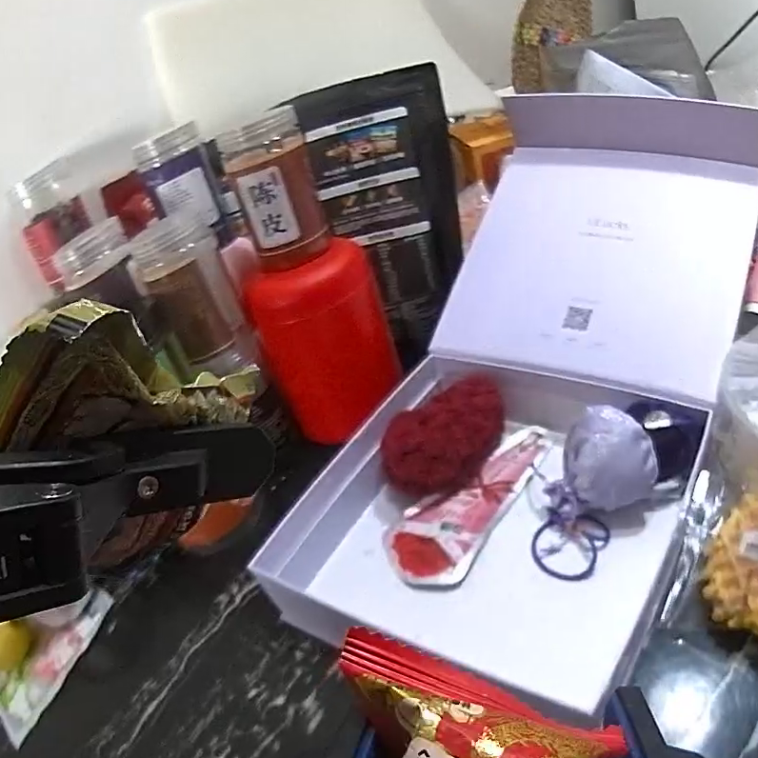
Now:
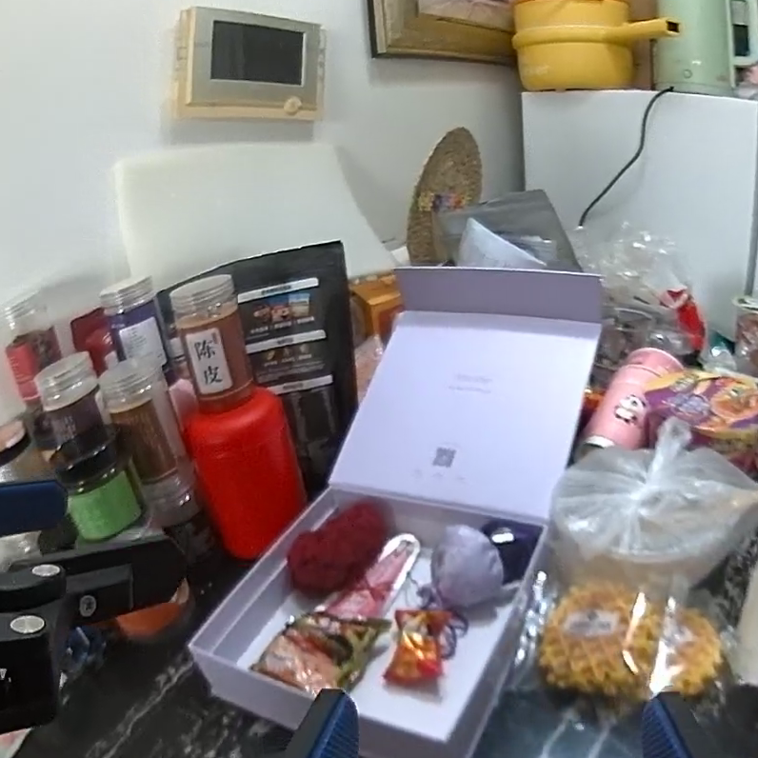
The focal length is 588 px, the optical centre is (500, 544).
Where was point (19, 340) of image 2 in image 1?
[38, 218]
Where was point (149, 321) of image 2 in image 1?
[193, 172]
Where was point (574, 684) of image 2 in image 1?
[749, 625]
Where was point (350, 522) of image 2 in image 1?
[464, 401]
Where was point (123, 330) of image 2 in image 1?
[162, 186]
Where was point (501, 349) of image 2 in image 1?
[642, 190]
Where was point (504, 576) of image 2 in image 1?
[658, 473]
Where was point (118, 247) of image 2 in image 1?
[155, 104]
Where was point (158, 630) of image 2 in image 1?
[220, 538]
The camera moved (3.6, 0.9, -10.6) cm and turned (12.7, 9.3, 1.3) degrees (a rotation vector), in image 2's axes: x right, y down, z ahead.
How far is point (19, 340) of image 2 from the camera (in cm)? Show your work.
Same point in image 1: (38, 218)
Lens distortion: too large to triangulate
Depth ≈ 39.4 cm
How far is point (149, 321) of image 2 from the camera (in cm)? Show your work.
Same point in image 1: (193, 172)
Lens distortion: too large to triangulate
Depth ≈ 45.7 cm
